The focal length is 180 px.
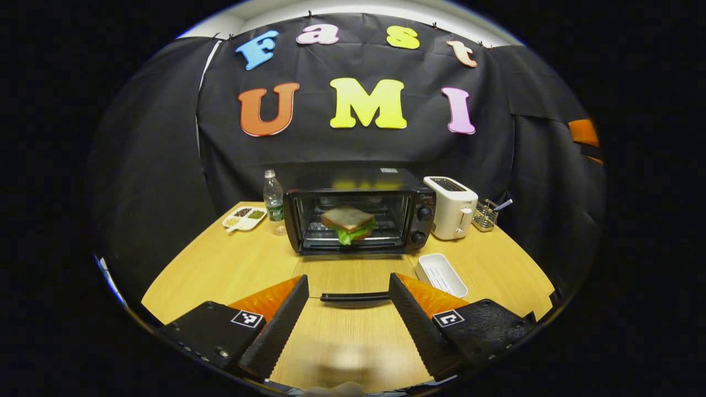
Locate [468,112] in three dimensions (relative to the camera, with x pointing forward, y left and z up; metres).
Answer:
(0.618, -0.586, 0.512)

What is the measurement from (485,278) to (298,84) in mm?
1020

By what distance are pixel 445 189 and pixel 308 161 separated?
562 mm

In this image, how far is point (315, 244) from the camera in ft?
1.341

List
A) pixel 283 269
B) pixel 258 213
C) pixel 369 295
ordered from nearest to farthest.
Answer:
pixel 369 295 → pixel 283 269 → pixel 258 213

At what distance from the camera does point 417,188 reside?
35.0cm

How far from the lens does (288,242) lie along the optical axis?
464mm

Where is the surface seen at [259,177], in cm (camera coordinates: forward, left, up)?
(74.2, 43.2, 13.3)

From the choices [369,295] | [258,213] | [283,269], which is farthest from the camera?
[258,213]

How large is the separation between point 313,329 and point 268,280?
166 millimetres

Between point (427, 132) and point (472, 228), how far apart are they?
20.14 inches

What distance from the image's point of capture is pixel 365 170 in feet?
1.693

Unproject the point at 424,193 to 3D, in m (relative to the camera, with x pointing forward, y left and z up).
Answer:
(0.337, -0.150, 0.020)

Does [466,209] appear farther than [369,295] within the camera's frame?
Yes

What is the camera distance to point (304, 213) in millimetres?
422

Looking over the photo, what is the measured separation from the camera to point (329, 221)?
427 mm

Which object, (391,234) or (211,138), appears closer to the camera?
(391,234)

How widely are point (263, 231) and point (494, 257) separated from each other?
27.46 inches

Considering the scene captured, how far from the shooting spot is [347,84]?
61.3 cm

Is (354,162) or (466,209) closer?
(466,209)

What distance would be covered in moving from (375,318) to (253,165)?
0.811m

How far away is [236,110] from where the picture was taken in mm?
591

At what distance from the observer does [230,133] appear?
2.077ft
